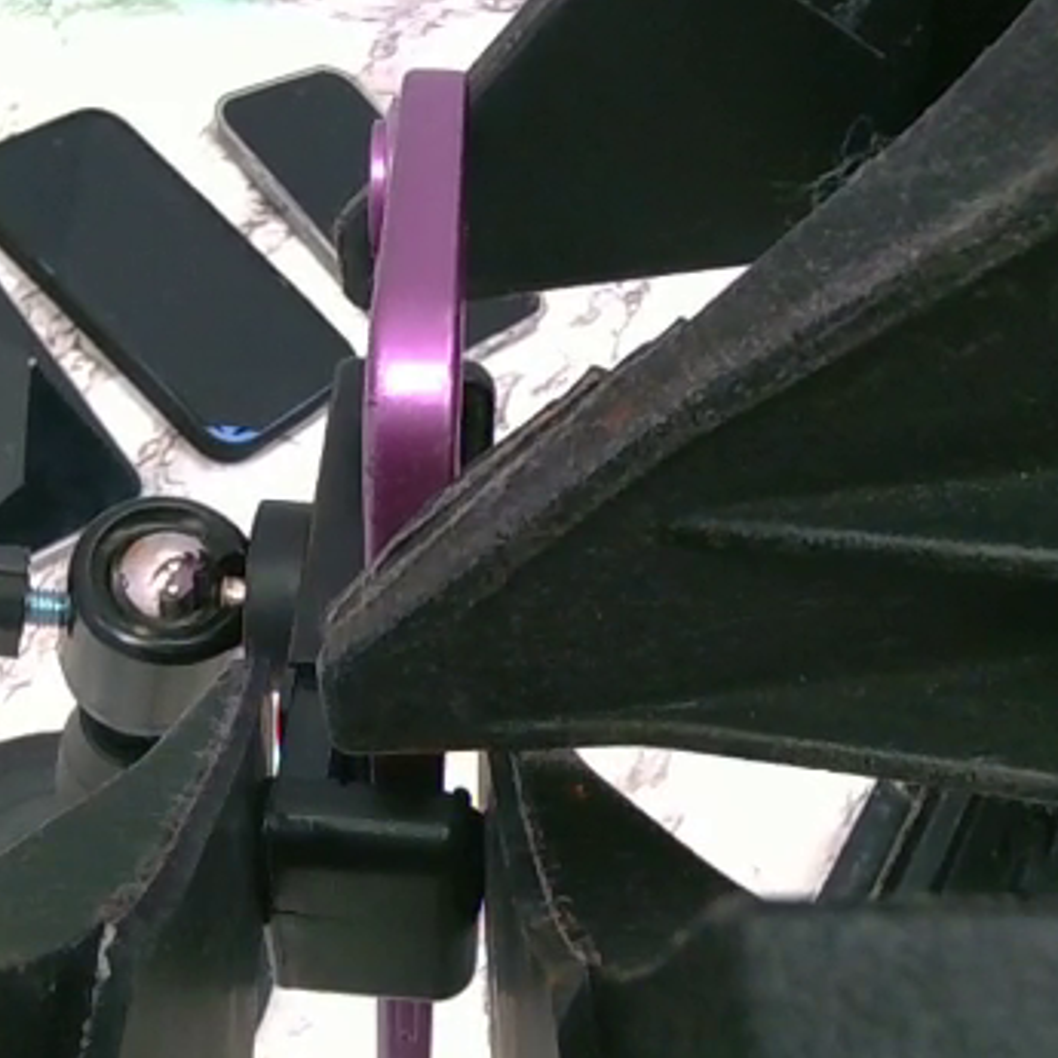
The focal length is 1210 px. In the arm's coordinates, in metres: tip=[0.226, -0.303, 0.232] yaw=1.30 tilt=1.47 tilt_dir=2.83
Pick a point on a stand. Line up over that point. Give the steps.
Stand: at (363, 878)
Spot straight below the gripper: (378, 691)
Error right in the picture ≈ -0.004 m
Error up in the picture ≈ -0.027 m
Picture right, in the arm's axes = (cos(yaw), sin(yaw)) = (cos(1.30), sin(1.30)) = (0.267, 0.964)
Picture up, in the arm's axes = (-sin(yaw), cos(yaw)) = (-0.964, 0.267)
Move = error right × picture right + error up × picture up = -0.004 × (0.267, 0.964) + (-0.027) × (-0.964, 0.267) = (0.025, -0.011) m
Goal = tip + move = (0.226, -0.303) + (0.025, -0.011) = (0.251, -0.314) m
Distance to move = √(0.025² + (-0.011)²) = 0.027 m
Lined up before moving (within 0.02 m)? 0.027 ≥ 0.02, so no
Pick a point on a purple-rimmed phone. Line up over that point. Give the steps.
Purple-rimmed phone: at (418, 372)
Spot straight below the gripper: (378, 691)
Error right in the picture ≈ -0.015 m (measured in the arm's xy plane; from this camera angle, the point appears right of the landing spot)
Error up in the picture ≈ -0.001 m
Picture right, in the arm's axes = (cos(yaw), sin(yaw)) = (cos(1.30), sin(1.30)) = (0.267, 0.964)
Picture up, in the arm's axes = (-sin(yaw), cos(yaw)) = (-0.964, 0.267)
Move = error right × picture right + error up × picture up = -0.015 × (0.267, 0.964) + (-0.001) × (-0.964, 0.267) = (-0.003, -0.015) m
Goal = tip + move = (0.226, -0.303) + (-0.003, -0.015) = (0.223, -0.318) m
Distance to move = √((-0.003)² + (-0.015)²) = 0.015 m
Lined up before moving (within 0.02 m)? 0.015 < 0.02, so yes
